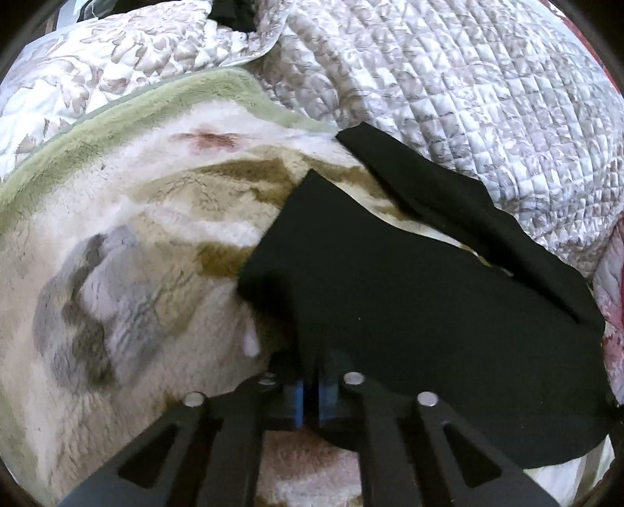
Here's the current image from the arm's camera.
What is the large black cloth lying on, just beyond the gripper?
The black cloth is lying on a fuzzy, cream-and-brown blanket with a green edge.
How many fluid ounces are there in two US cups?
16 fluid ounces
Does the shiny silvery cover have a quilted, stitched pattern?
Yes, it's quilted.
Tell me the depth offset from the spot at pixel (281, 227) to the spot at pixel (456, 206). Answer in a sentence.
The difference in camera distance, the spot at pixel (456, 206) minus the spot at pixel (281, 227), is 57mm.
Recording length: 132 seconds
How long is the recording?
The recording is 132 seconds long.
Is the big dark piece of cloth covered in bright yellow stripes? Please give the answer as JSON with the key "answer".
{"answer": "no"}
